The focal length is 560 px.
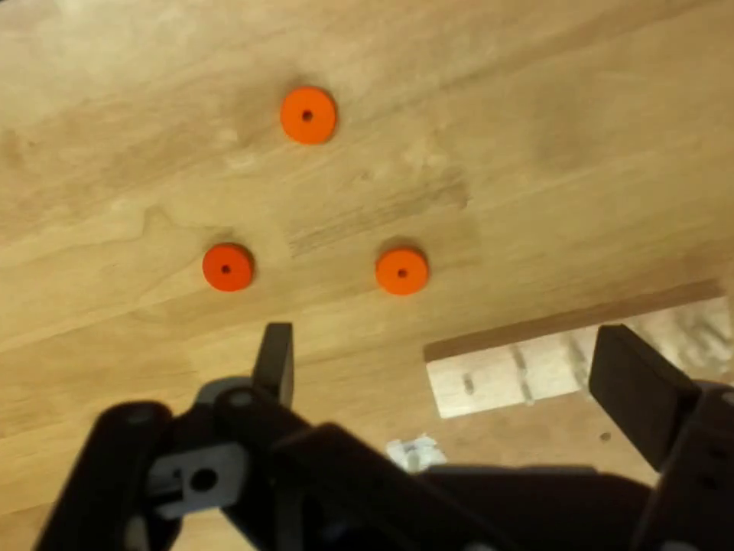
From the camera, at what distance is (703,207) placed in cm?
39.2

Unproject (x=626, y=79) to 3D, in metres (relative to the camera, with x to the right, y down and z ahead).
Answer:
(0.162, -0.122, 0.362)

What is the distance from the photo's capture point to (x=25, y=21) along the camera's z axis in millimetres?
350

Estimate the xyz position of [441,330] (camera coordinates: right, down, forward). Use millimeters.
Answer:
(56, 41, 427)

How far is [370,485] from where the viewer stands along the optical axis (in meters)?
0.083

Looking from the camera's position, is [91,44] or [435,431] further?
[435,431]

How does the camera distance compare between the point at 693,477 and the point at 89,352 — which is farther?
the point at 89,352

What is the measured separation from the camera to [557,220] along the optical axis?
1.297 feet

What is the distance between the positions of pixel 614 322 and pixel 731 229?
3.82 inches

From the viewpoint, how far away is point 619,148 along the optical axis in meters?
0.377

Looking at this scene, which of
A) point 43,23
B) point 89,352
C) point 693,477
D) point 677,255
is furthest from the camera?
point 89,352

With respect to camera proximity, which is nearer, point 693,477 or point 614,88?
point 693,477

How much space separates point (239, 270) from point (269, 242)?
30 mm

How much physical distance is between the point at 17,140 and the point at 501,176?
0.334 meters

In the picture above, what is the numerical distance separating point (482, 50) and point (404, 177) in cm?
9.2

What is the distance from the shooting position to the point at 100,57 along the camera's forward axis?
1.172 ft

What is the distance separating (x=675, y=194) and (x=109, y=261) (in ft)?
1.315

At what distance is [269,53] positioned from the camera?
0.357 m

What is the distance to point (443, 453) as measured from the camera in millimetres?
470

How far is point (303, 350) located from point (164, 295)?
0.375 feet

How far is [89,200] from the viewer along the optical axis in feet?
1.285

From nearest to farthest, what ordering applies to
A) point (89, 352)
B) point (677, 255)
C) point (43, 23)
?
1. point (43, 23)
2. point (677, 255)
3. point (89, 352)

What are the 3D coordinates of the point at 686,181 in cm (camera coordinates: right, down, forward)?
(21.1, -6.2, 38.5)
